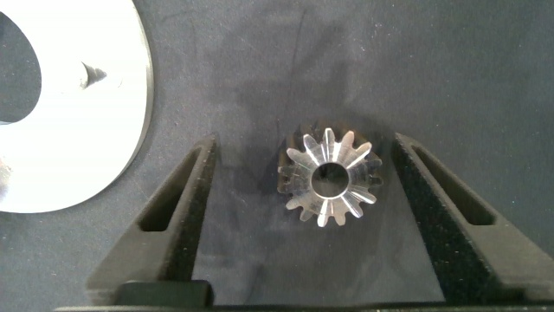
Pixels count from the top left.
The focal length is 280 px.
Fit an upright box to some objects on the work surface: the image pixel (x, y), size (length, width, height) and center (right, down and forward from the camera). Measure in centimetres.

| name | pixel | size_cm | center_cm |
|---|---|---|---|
| silver metal gear | [346, 166] | [3.8, 3.8, 2.2] | [2.2, 0.7, 12.3] |

